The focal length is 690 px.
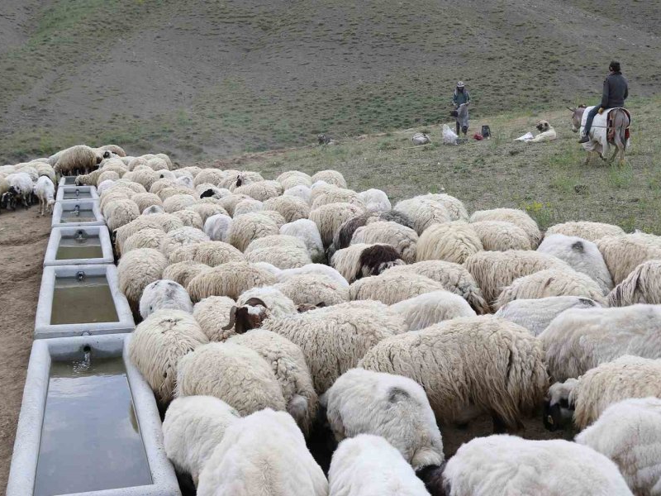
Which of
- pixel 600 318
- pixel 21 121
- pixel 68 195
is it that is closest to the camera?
pixel 600 318

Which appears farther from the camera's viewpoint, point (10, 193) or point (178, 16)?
point (178, 16)

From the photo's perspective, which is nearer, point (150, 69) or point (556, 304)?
point (556, 304)

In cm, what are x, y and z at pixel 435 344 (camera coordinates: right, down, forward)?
(74, 67, 481)

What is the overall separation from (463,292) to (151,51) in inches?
1330

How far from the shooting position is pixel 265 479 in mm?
3381

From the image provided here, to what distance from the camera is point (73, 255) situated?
10.0 meters

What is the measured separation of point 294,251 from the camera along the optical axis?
26.0ft

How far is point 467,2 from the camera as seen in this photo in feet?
140

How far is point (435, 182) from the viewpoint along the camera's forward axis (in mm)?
12981

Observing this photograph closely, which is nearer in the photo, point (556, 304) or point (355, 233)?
point (556, 304)

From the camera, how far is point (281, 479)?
343cm

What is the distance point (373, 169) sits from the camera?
1537 centimetres

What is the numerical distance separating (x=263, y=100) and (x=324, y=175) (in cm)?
1999

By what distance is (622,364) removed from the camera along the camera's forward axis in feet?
13.4

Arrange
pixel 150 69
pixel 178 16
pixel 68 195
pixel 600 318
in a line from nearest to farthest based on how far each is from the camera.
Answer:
pixel 600 318 < pixel 68 195 < pixel 150 69 < pixel 178 16

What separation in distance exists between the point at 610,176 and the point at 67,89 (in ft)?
82.5

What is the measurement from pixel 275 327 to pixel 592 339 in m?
2.42

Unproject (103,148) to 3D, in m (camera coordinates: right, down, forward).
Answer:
(-6.31, -2.77, 19.10)

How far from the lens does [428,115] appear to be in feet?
95.0

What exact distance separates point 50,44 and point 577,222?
3435 cm

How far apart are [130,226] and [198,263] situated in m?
2.37

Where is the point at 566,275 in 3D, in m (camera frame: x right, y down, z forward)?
(2.00, 0.24, 5.85)
